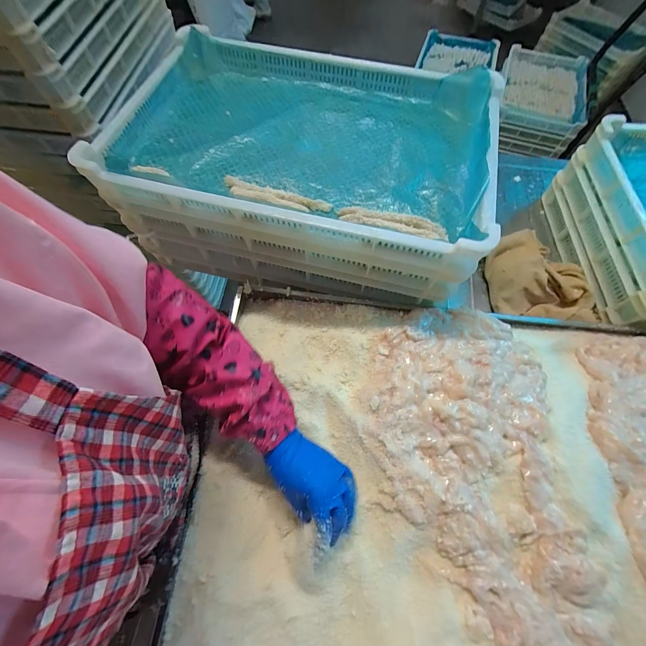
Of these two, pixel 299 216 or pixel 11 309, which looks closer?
pixel 11 309

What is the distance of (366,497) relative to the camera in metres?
0.39

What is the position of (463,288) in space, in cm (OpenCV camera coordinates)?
(30.4, -7.6, 64.6)

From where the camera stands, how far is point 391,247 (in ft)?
1.36

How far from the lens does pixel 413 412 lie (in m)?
0.40

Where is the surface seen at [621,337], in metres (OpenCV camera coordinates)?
(0.483, 0.023, 0.482)

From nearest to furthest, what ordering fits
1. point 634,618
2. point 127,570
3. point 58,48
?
point 127,570 → point 634,618 → point 58,48

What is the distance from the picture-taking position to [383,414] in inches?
16.18

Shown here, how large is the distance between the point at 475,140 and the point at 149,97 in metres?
0.57

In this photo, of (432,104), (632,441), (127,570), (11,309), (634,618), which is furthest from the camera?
(432,104)

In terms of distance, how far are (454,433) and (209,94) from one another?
73.8cm

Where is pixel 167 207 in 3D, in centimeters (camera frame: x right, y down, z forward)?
(-23.3, -17.3, 44.7)

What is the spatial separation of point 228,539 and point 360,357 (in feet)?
0.96

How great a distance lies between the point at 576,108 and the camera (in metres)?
1.38

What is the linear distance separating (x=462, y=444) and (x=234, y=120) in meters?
0.66

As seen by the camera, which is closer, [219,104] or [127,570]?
[127,570]

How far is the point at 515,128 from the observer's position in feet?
4.75

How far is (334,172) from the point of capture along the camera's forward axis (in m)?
0.48

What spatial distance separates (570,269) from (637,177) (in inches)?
7.95

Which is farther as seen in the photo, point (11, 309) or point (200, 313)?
point (200, 313)

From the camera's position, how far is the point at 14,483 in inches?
5.84

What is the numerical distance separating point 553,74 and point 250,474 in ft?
7.71

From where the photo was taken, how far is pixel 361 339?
0.48m
